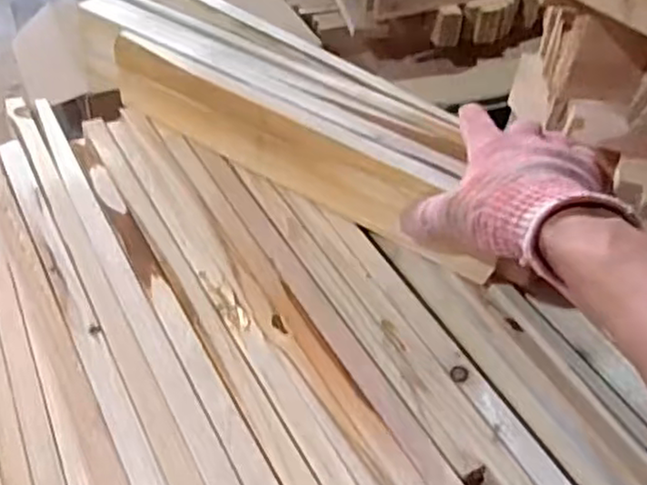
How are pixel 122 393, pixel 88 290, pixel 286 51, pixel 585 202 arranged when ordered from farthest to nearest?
pixel 286 51, pixel 88 290, pixel 122 393, pixel 585 202

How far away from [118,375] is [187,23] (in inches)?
12.87

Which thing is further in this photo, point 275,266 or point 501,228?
point 275,266

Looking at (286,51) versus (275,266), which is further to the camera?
(286,51)

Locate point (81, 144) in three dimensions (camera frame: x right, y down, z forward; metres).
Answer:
(-0.210, -0.085, 0.595)

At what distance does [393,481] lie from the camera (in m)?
0.41

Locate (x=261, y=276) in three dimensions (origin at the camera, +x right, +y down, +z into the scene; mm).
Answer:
(-46, 25, 512)

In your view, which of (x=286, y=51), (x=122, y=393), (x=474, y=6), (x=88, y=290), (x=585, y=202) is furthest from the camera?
(x=474, y=6)

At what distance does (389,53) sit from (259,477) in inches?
35.01

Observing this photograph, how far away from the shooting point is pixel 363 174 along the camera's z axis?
52.2 cm

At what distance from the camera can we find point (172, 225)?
539 millimetres

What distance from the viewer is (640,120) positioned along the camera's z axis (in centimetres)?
43.0

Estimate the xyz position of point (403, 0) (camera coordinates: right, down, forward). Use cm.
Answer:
(12.2, -36.8, 104.2)

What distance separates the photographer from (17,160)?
0.57m

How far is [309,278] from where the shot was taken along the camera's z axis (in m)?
0.52

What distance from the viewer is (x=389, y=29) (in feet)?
3.72

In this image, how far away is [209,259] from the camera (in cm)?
51.9

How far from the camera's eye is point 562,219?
1.260 ft

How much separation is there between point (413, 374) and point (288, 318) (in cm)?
9.5

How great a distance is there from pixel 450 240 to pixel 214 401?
0.19 meters

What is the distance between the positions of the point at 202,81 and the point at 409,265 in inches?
8.87

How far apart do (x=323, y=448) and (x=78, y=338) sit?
17.9cm
